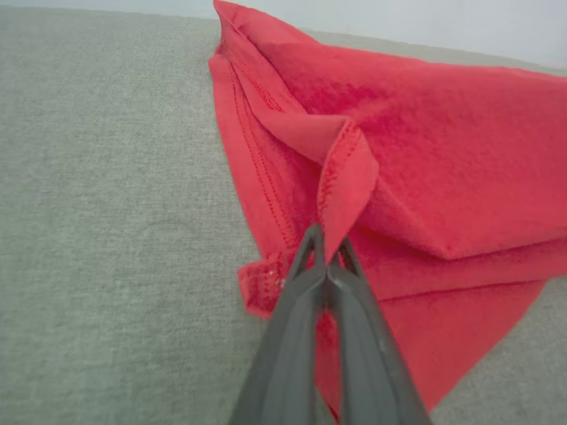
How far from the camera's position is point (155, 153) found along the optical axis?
0.154 meters

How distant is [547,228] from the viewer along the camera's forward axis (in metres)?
0.121

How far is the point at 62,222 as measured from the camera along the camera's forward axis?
0.128 meters

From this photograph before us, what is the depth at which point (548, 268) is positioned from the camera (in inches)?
5.25

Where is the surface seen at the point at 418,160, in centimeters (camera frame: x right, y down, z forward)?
(6.9, -2.7, 14.2)

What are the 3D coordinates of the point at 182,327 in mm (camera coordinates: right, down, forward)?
(-37, 43, 109)

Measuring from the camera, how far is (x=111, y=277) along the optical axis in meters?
0.117

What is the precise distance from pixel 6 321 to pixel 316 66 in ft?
0.591

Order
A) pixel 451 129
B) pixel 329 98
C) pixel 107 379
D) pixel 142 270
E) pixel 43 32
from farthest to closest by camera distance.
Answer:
pixel 43 32 > pixel 329 98 > pixel 451 129 > pixel 142 270 > pixel 107 379

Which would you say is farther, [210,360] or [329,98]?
[329,98]

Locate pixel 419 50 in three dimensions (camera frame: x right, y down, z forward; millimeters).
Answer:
(144, -172, 294)

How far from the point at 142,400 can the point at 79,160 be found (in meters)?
0.114

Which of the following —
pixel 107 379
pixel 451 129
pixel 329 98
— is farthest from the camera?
pixel 329 98

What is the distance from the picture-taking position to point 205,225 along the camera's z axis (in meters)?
0.132

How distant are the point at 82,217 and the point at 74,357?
2.26 inches

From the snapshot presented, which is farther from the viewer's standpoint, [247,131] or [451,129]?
[247,131]

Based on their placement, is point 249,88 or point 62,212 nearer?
point 62,212

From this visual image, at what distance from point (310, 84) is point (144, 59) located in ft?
0.402

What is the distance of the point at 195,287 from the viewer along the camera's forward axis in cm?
11.7

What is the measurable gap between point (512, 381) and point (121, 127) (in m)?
0.226

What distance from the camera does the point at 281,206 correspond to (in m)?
0.136

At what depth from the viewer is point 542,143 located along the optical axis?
130mm

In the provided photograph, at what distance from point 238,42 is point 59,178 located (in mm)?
133
